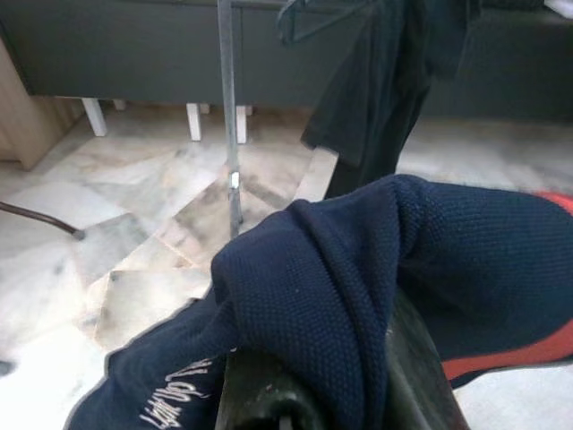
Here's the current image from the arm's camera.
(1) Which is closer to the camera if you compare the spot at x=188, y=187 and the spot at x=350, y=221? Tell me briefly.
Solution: The spot at x=350, y=221, I think.
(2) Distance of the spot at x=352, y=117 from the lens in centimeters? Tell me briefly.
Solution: Maybe 56.2 cm.
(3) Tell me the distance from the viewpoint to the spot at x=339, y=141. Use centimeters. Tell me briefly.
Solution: Approximately 58.0 cm.
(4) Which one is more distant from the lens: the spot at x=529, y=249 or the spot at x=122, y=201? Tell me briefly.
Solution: The spot at x=122, y=201 lies farther out.
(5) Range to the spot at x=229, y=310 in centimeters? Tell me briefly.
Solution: That's 6.6 cm.
